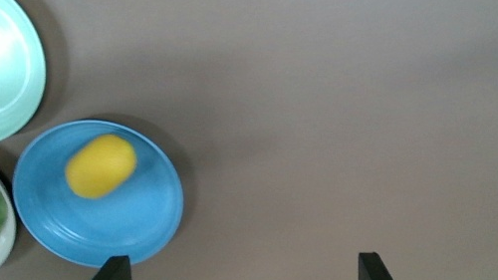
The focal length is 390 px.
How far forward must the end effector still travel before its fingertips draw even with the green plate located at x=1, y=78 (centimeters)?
28 centimeters

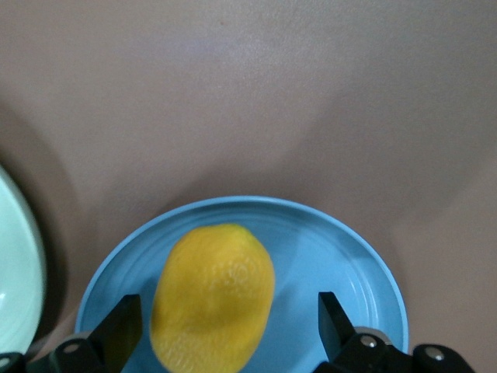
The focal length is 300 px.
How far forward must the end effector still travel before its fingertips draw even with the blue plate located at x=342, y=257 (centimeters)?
2 centimeters

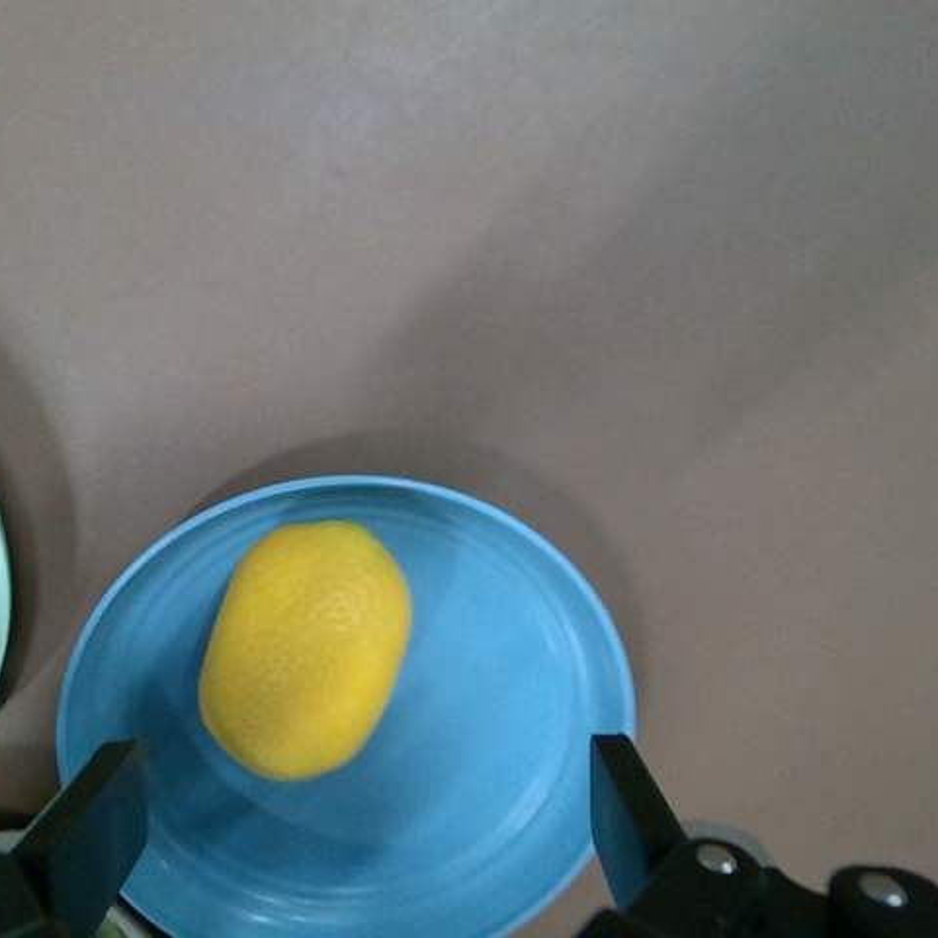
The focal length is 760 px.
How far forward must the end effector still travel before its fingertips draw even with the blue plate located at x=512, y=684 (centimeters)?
11 centimeters

